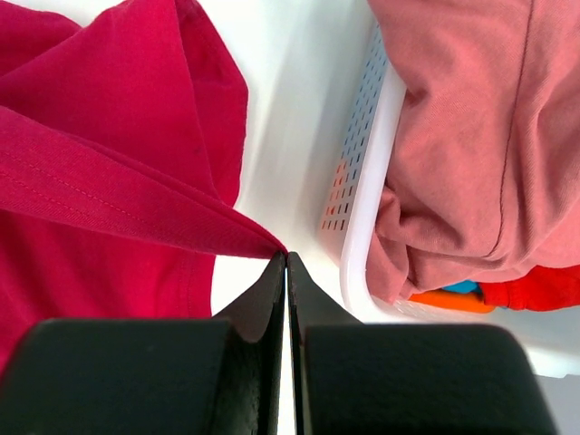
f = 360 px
[INFO] point <419, 321>/point <457, 79> closer to camera: point <457, 79>
[INFO] est. distance point <268, 333> to point <385, 258>: 0.12 m
[INFO] point <268, 333> depth from viewpoint: 0.07 m
[INFO] range to point <565, 266>: 0.21 m
[INFO] nearest to cam (point <524, 116>|point <385, 258>): point <524, 116>
[INFO] viewer distance to point <184, 226>: 0.15 m
[INFO] direct distance point <184, 226>–point <457, 79>: 0.13 m
[INFO] point <565, 266> / point <524, 116> distance: 0.11 m
